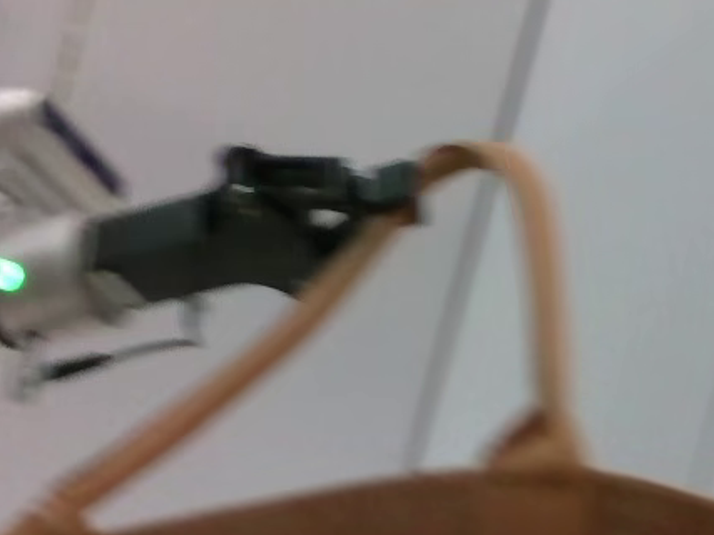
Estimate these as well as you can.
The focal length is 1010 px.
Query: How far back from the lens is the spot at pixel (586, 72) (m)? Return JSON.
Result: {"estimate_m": 0.780}
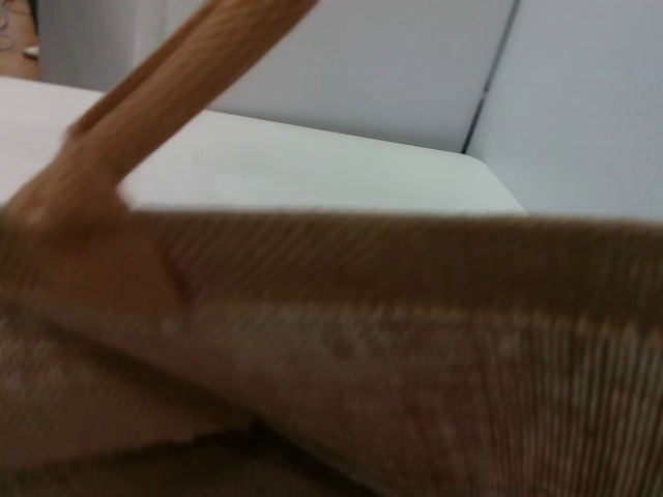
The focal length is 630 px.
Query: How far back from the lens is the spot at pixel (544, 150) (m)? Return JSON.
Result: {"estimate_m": 0.682}
